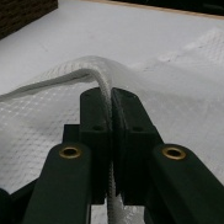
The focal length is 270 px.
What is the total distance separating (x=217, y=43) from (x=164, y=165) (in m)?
0.32

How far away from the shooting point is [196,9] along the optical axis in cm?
157.8

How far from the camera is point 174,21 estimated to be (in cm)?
40.6

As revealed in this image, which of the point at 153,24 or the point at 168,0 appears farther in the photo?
the point at 168,0

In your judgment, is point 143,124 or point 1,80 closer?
point 143,124

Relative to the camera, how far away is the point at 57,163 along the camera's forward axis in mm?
68

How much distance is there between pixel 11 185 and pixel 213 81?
22.0 centimetres

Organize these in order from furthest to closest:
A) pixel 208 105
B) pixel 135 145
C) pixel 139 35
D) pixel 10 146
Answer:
pixel 139 35, pixel 208 105, pixel 10 146, pixel 135 145

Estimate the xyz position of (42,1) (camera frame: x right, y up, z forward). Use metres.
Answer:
(-0.120, 0.190, 0.443)

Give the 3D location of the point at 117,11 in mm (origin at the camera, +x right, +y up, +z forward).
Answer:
(9, 171, 451)

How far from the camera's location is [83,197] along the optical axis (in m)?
0.06

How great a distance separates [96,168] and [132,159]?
1.1 cm

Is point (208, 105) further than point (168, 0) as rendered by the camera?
No

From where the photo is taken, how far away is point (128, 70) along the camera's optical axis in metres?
0.32

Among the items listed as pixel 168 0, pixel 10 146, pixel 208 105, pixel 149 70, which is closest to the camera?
pixel 10 146

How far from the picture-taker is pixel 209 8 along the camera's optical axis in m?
1.75

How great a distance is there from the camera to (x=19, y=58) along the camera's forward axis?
35.7 centimetres

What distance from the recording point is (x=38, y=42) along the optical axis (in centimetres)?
38.8

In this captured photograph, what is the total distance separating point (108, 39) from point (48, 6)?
16.2 centimetres

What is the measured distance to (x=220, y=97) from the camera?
27.0 cm

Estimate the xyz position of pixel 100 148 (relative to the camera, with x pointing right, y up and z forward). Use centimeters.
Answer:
(-0.4, -1.1, 8.1)

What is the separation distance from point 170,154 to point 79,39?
1.103 ft

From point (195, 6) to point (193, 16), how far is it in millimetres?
1301
